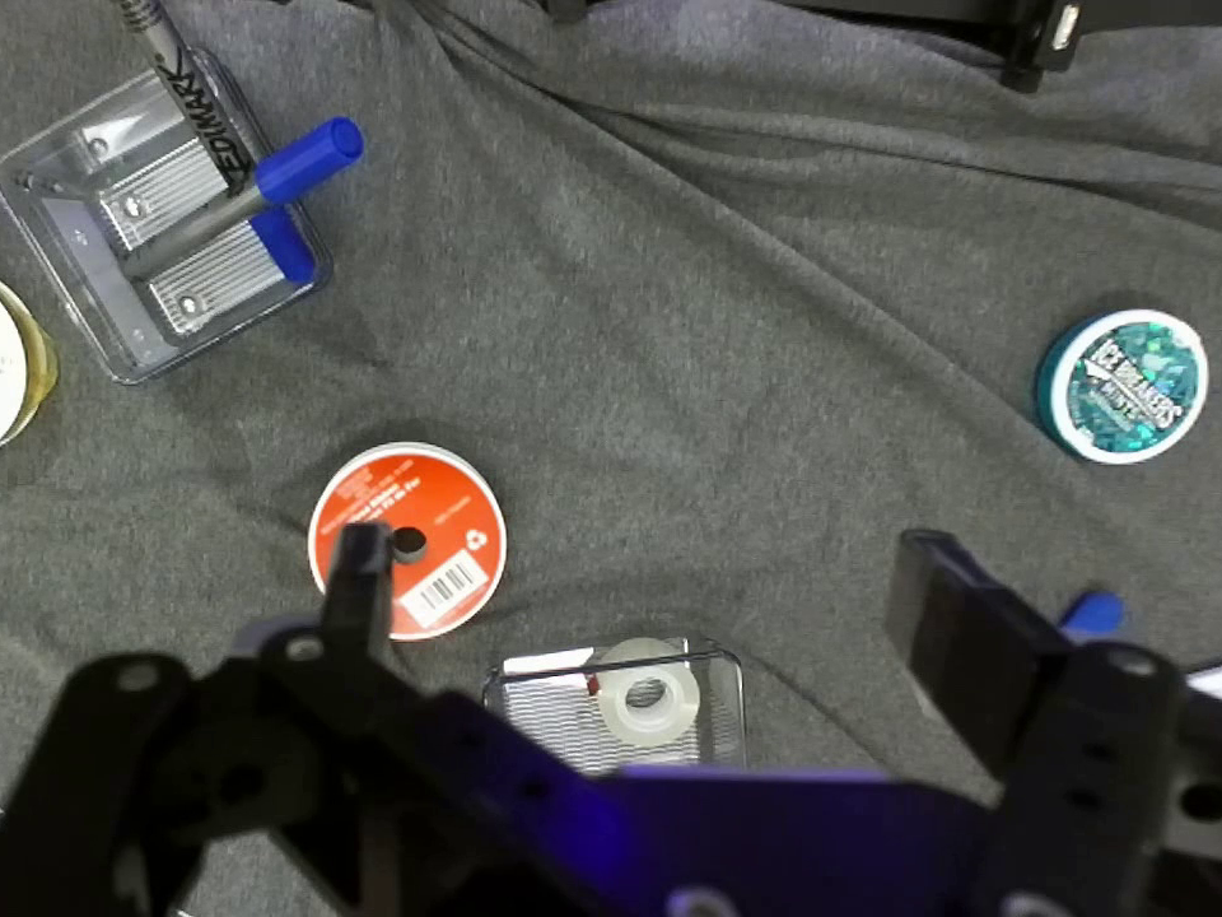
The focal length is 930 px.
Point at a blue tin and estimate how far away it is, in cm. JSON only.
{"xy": [1127, 385], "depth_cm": 48.1}
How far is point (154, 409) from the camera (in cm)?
48.8
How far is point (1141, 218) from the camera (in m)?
0.479
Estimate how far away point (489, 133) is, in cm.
46.6
